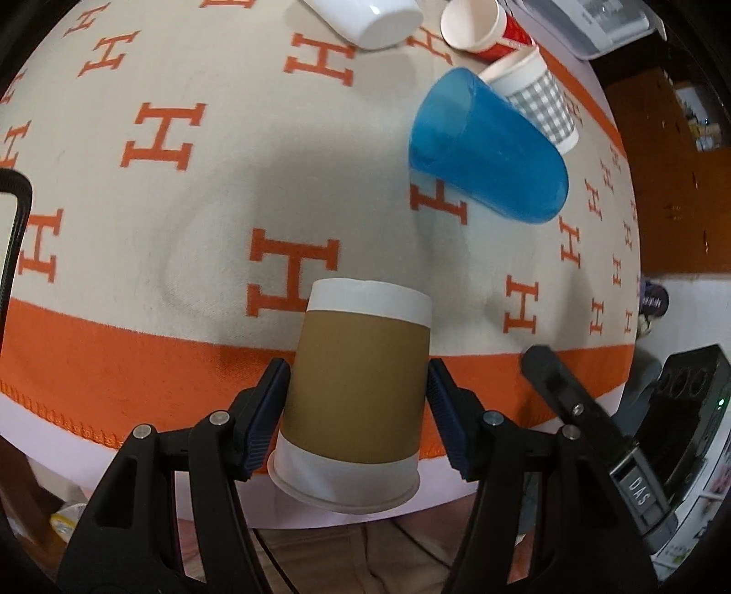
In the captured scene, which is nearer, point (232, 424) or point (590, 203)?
point (232, 424)

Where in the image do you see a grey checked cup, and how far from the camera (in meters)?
(539, 98), 0.143 meters

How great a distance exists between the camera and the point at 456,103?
120 mm

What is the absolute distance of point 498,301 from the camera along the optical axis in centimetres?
19.0

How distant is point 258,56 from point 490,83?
168 millimetres

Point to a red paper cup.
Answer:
[484, 27]

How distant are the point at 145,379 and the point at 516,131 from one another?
0.24 metres

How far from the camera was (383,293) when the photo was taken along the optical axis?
0.10 metres

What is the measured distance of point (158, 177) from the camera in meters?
0.12

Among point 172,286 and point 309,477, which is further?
point 172,286

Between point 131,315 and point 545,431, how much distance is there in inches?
14.67

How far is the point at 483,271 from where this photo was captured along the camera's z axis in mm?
185

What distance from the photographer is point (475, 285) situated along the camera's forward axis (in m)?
0.18

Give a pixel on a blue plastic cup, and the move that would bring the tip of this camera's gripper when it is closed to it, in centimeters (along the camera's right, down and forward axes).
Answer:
[489, 146], offset (6.8, -10.8, -1.0)

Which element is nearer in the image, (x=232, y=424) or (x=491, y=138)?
(x=232, y=424)

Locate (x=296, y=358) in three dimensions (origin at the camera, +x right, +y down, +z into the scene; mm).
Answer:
(-25, 28, 108)

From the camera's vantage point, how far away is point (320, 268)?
147mm

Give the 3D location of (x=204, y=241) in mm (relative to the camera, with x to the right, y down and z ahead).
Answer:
(-78, -23, 126)

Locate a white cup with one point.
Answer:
(365,18)

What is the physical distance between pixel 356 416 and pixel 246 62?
205mm

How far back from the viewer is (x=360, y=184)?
6.05 inches
